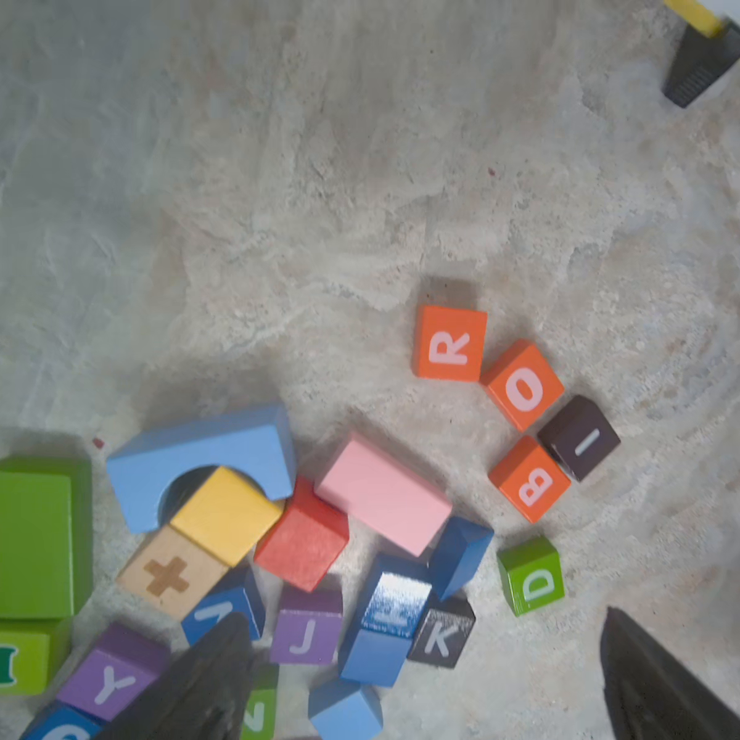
If the photo is rotated 180 degrees, on which side of the blue block seen at column 243, row 440 does the green block seen at column 37, row 491 appear, right or left? right
If a finger tracing straight across the picture must touch the green block seen at column 37, row 491 before the blue block seen at column 243, row 440, does it start from the right or left? left
